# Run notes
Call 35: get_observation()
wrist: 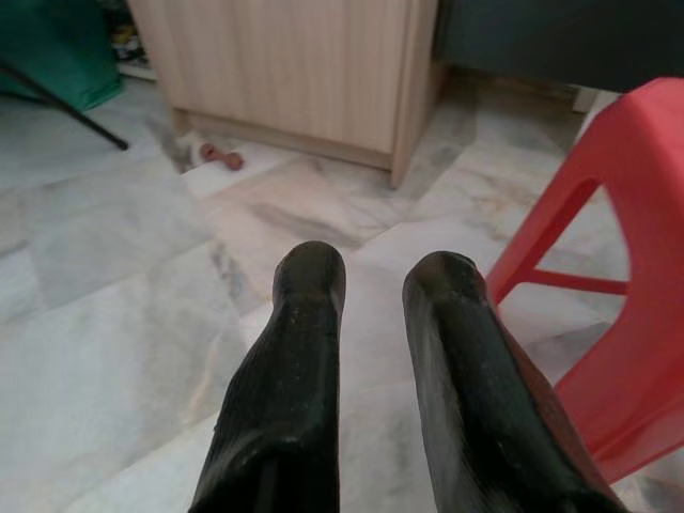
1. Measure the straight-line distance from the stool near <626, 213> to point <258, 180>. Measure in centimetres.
75.3 centimeters
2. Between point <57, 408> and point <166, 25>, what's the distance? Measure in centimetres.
70.9 centimeters
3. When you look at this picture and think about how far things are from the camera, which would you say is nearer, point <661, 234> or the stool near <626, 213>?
Point <661, 234>
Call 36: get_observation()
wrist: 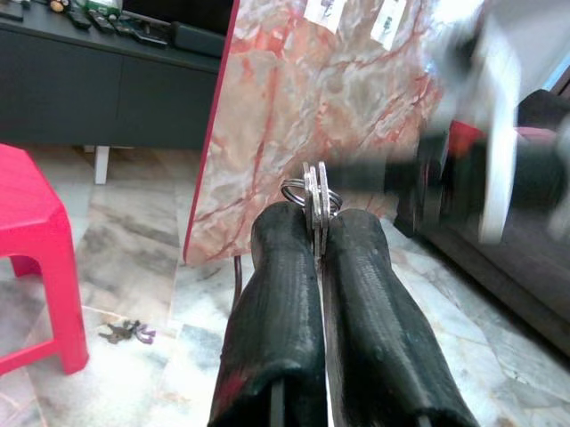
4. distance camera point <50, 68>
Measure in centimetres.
99.1 centimeters
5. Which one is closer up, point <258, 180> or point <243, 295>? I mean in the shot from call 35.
Point <243, 295>
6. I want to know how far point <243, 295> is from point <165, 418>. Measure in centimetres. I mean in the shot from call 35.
22.9 centimeters
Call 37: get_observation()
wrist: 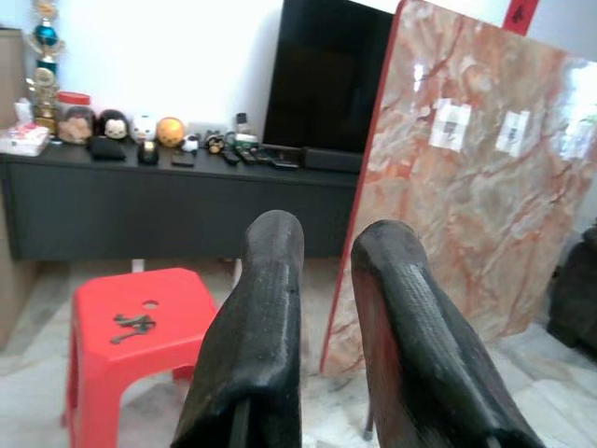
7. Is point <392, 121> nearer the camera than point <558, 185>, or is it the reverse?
Point <392, 121>
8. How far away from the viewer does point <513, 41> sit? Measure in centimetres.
83.4 centimeters
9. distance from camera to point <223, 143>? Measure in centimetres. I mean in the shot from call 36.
75.5 centimeters
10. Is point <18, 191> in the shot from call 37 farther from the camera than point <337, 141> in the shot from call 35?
Yes
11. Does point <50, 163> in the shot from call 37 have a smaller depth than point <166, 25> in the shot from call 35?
No
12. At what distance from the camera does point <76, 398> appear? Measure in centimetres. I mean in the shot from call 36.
77.0 centimeters
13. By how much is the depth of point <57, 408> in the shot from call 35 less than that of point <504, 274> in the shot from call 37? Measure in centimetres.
51.7 centimeters
